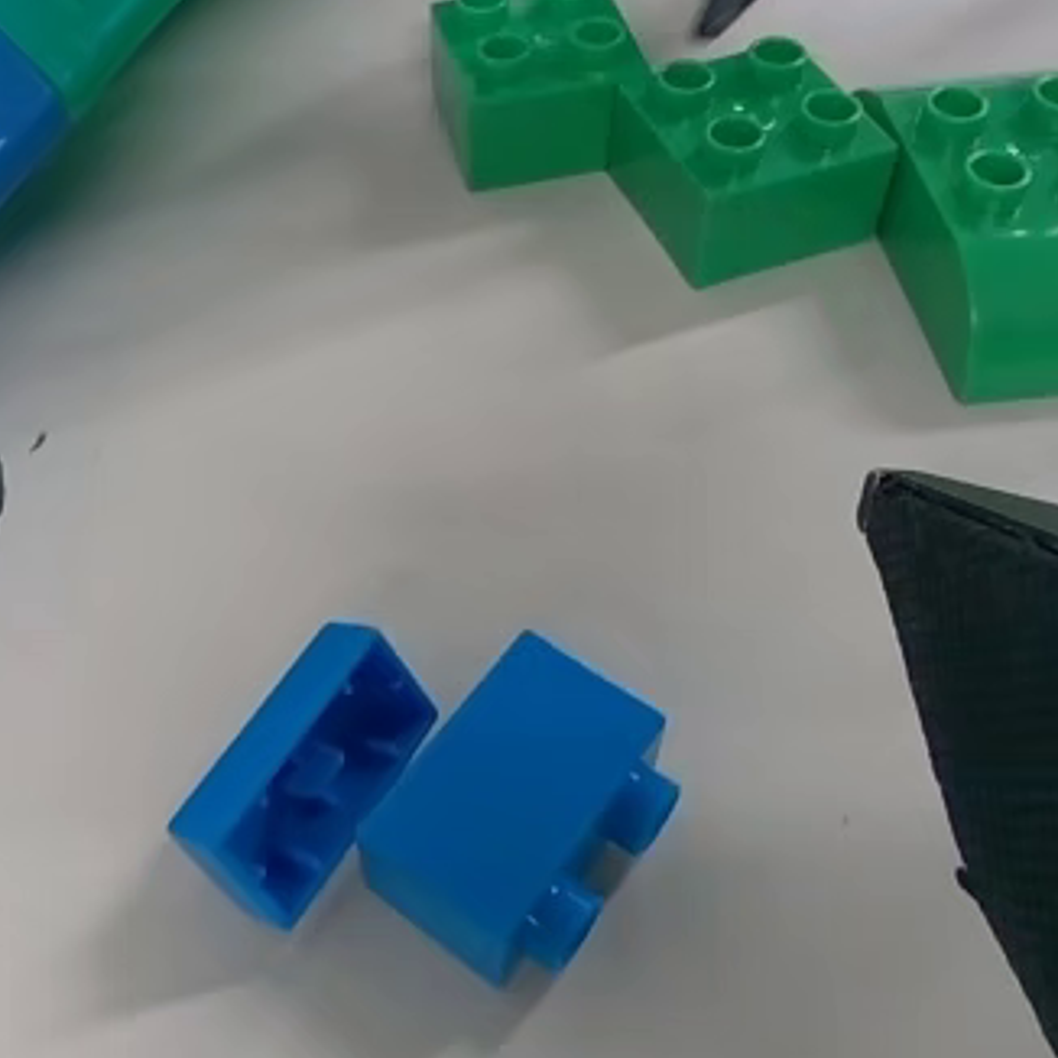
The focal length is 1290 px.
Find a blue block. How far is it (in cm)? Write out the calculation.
Position in the image: (543, 777)
Edges: (432, 937), (622, 690)
Size in the image = sqrt((622 - 432)^2 + (937 - 690)^2) = 312 px
Physical size ≈ 3.3 cm
Distance from the camera = focal length * physical size / size in the image = 1290 * 3.3 / 312 = 13.6 cm
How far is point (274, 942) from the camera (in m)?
0.140
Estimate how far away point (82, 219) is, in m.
0.228
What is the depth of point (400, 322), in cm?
20.3
